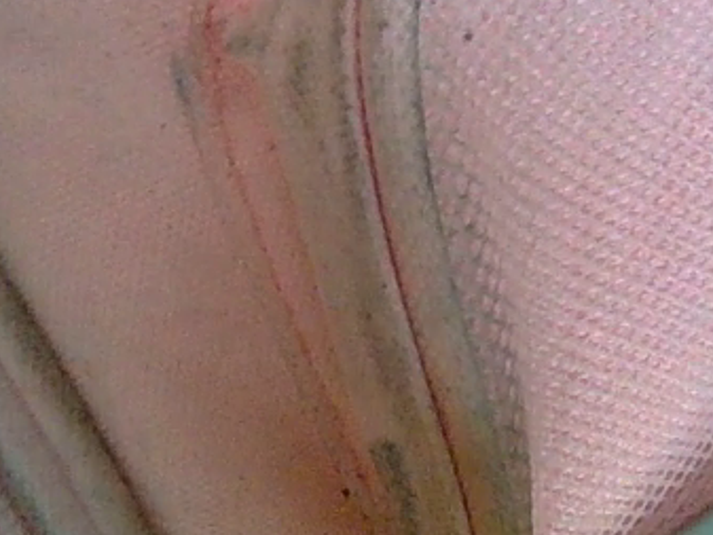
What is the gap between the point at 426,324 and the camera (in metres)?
0.080

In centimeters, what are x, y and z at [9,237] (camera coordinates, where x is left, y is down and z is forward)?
(4.1, -0.3, 10.5)

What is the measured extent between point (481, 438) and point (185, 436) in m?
0.041

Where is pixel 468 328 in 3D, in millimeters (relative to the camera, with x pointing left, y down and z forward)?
(-11, 6, 80)

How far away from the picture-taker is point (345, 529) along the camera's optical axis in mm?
100

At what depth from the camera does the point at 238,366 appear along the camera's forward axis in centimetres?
10.4

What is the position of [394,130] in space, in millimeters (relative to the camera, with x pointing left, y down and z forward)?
(-4, -13, 78)

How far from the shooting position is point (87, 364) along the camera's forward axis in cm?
10.4

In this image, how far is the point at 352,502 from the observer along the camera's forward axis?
10.0cm

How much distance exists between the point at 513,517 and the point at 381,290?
26 mm

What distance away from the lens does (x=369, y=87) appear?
7.8 centimetres

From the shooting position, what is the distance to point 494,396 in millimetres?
81

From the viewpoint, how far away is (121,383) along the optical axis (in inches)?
4.11

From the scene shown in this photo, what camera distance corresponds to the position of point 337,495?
0.330 feet
